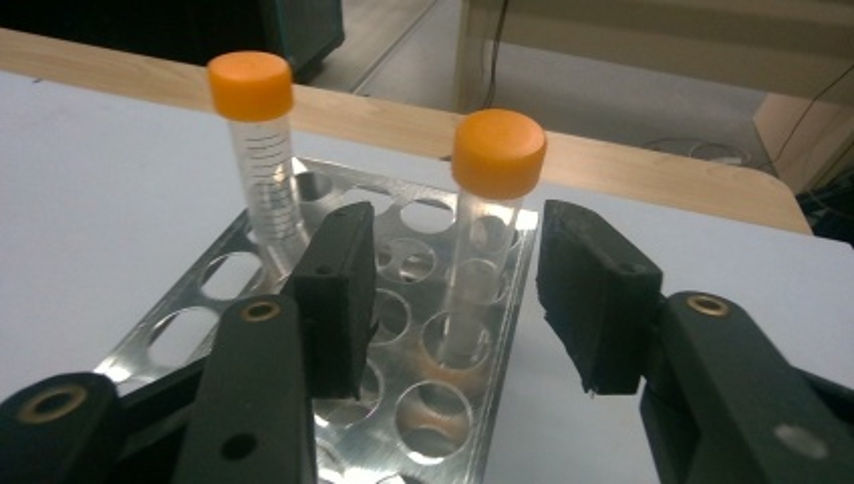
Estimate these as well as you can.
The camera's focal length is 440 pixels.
**Tell me how far into the scene the orange cap at [246, 75] sits, measured from the camera.
A: 7.2 centimeters B: 16.5 centimeters C: 10.9 centimeters**
C

**Let's figure out how wide the orange cap at [246, 75] is.
A: 3.2 centimeters B: 2.0 centimeters**
B

